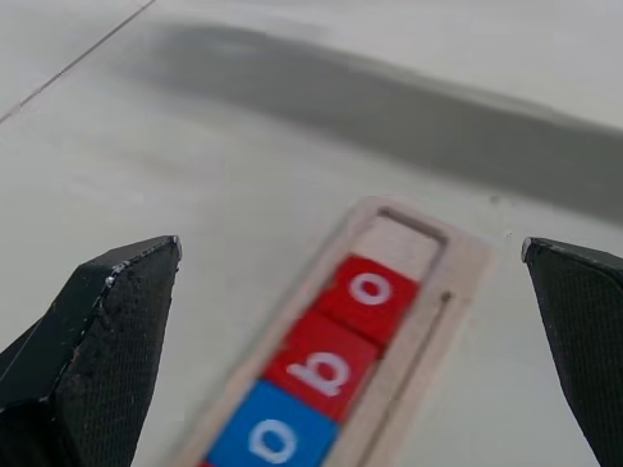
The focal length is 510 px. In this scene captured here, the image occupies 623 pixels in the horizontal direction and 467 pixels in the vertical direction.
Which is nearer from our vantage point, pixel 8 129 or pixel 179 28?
pixel 8 129

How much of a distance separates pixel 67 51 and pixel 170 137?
0.301ft

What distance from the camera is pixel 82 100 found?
0.253m

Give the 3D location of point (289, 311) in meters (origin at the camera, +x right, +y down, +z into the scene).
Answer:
(-0.008, 0.030, 0.194)

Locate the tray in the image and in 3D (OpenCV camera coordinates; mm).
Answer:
(461, 294), at (60, 24, 202)

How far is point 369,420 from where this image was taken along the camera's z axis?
17.2 centimetres

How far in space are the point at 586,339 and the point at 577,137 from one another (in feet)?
0.696

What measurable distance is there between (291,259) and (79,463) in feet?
0.491

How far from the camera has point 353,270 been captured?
0.668 ft

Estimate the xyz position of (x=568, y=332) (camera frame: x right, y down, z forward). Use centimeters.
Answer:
(4.4, 1.7, 8.7)

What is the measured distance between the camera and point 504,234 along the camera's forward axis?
0.221 metres

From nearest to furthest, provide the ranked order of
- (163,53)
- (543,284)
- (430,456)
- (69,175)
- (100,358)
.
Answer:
(100,358), (543,284), (430,456), (69,175), (163,53)

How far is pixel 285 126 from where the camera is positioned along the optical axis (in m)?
0.255

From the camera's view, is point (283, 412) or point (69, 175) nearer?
point (283, 412)

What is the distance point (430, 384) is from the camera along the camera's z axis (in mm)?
180

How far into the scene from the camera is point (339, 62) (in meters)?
0.283

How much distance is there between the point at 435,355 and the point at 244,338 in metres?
0.070

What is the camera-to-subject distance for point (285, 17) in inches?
11.73
